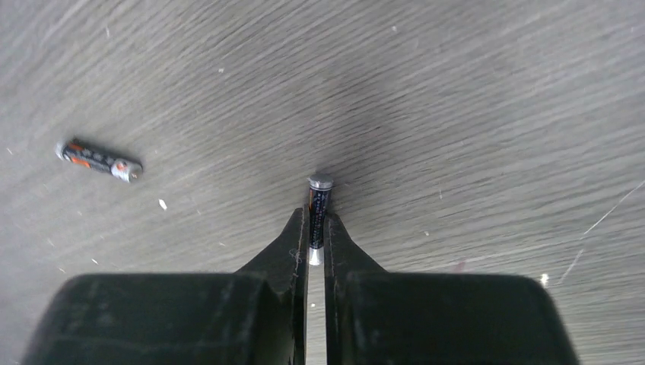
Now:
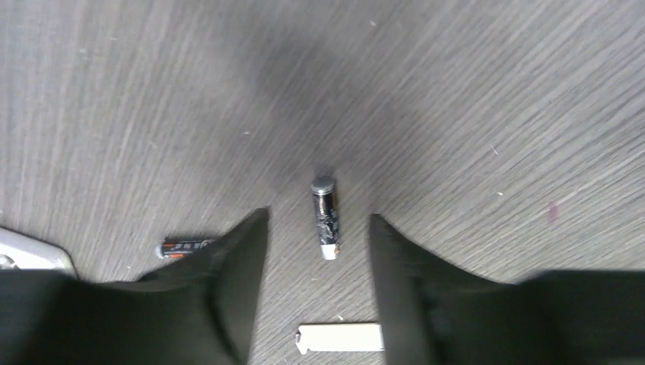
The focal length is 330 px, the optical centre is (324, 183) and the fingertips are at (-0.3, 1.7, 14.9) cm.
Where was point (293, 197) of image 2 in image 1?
[238, 156]
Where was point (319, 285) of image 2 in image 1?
[224, 252]
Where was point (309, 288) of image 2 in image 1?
[211, 251]
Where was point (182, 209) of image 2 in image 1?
[110, 116]
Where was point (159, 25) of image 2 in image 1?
out of view
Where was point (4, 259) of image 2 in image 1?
out of view
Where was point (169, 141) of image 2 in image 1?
[128, 37]
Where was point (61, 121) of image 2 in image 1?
out of view
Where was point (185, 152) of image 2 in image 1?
[143, 57]
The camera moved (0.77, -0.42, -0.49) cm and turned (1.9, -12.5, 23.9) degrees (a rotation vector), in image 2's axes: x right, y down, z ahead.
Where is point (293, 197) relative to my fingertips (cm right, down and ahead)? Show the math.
Same point in image 1: (238, 156)
Lens distortion: small
Without the rotation = (238, 156) rotated by (-1.9, 12.5, -23.9) degrees = (309, 189)
Parallax in x = 309 - 293 = 16 px
Pixels from centre = 309 - 324 = -15 px
Depth = (focal length * move right - pixels from centre * move ahead) / parallax = (330 * 0.77 - (-15) * (-0.49)) / 16 = (254.1 - 7.35) / 16 = 246.75 / 16 = 15.4 cm
Right of the camera = (x - centre x) * depth / focal length = (293 - 324) * 15.4 / 330 = -1.4 cm
Down from the camera = (y - centre y) * depth / focal length = (197 - 183) * 15.4 / 330 = 0.7 cm
Offset = (right, down, depth) - fingertips = (-1.4, 0.7, 15.4) - (-0.3, 1.7, 14.9) = (-1.1, -1.0, 0.5) cm
If I closed now, would that point be between the fingertips? maybe
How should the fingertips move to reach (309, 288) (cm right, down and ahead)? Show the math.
Same point in image 1: (211, 251)
Lens distortion: small
Without the rotation = (211, 251) rotated by (-1.9, 12.5, -23.9) degrees = (322, 284)
Parallax in x = 322 - 309 = 13 px
Pixels from centre = 322 - 324 = -2 px
Depth = (focal length * move right - pixels from centre * move ahead) / parallax = (330 * 0.77 - (-2) * (-0.49)) / 13 = (254.1 - 0.98) / 13 = 253.12 / 13 = 19.5 cm
Right of the camera = (x - centre x) * depth / focal length = (309 - 324) * 19.5 / 330 = -0.9 cm
Down from the camera = (y - centre y) * depth / focal length = (288 - 183) * 19.5 / 330 = 6.2 cm
Offset = (right, down, depth) - fingertips = (-0.9, 6.2, 19.5) - (-0.3, 1.7, 14.9) = (-0.6, 4.5, 4.6) cm
If I closed now, would that point be between the fingertips? no
